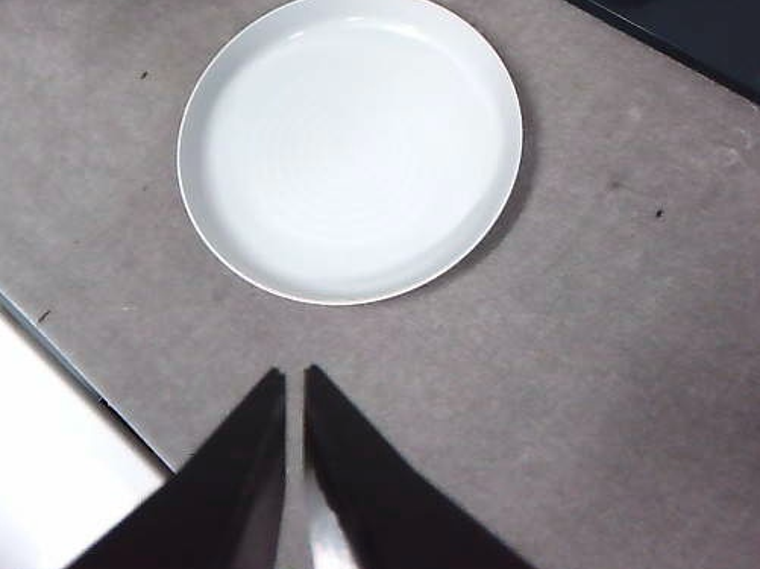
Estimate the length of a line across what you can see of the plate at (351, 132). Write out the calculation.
Real span ≈ 18.5 cm
Opposite edges: (178, 147), (521, 147)
Span in the image = 521 − 178 = 343 px
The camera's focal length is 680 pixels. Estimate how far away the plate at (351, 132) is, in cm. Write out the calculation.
Distance from the camera = focal length × real span ÷ span in the image = 680 × 18.5 ÷ 343 = 36.7 cm
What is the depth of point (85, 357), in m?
0.377
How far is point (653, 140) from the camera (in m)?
0.350
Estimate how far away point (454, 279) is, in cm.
34.8
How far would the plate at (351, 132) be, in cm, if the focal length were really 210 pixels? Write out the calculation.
Distance from the camera = focal length × real span ÷ span in the image = 210 × 18.5 ÷ 343 = 11.3 cm
